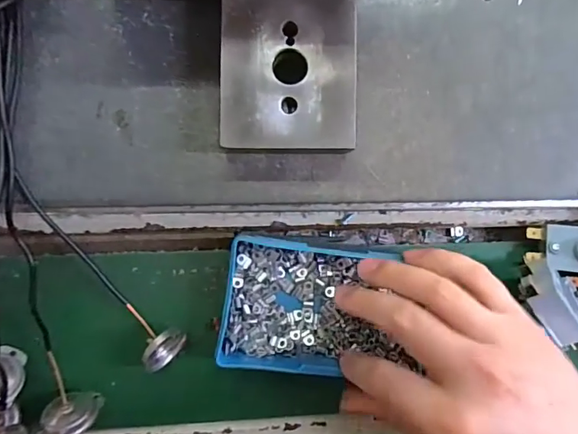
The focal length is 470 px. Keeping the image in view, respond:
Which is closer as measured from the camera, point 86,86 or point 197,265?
point 86,86

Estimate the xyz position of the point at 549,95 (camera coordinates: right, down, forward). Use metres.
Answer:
(0.152, -0.071, 0.251)

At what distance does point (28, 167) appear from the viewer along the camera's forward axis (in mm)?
243

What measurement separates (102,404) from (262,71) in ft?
0.664

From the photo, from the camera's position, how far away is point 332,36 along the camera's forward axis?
224 mm

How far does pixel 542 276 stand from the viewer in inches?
10.03

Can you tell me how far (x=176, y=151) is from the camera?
0.250m

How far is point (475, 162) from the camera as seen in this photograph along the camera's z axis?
0.830ft

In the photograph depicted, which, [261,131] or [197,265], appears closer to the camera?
[261,131]

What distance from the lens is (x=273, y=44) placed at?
0.224 metres

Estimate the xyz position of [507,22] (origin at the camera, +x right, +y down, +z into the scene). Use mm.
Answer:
(127, -113, 249)

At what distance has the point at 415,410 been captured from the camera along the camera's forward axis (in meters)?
0.210

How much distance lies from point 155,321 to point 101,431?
2.50 inches

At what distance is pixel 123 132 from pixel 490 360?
0.211 metres

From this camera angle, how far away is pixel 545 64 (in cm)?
25.1

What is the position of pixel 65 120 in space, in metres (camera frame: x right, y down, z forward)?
(-0.112, -0.050, 0.247)

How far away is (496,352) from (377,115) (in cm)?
13.3

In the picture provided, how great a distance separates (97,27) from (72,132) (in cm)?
5.6

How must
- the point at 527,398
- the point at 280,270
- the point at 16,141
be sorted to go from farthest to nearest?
1. the point at 280,270
2. the point at 16,141
3. the point at 527,398

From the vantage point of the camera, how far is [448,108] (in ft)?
0.823

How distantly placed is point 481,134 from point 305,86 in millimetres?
107

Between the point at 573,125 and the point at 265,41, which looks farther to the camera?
the point at 573,125

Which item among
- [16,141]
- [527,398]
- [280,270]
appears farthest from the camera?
[280,270]
